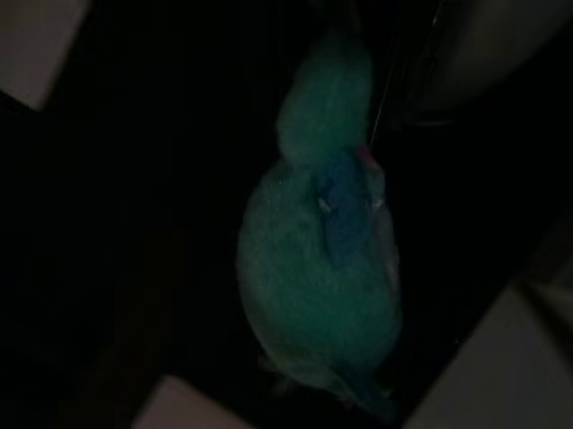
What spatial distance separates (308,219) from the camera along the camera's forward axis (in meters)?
0.08

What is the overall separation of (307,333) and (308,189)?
3.6 centimetres

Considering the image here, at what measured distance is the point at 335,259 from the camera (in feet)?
0.26

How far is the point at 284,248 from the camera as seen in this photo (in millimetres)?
83

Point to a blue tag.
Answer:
[346,213]

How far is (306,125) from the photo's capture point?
68 mm

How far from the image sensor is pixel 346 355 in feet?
0.28

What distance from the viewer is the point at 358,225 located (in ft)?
0.26

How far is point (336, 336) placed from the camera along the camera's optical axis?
0.278ft

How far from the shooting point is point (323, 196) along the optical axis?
3.01 inches

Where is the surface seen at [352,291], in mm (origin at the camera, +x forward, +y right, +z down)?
(81, 15, 16)

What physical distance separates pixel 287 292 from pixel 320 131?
3.8 centimetres

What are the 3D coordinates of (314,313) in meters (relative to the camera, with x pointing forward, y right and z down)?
(0.084, 0.006, 0.022)

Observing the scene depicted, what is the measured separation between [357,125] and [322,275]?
0.03 m
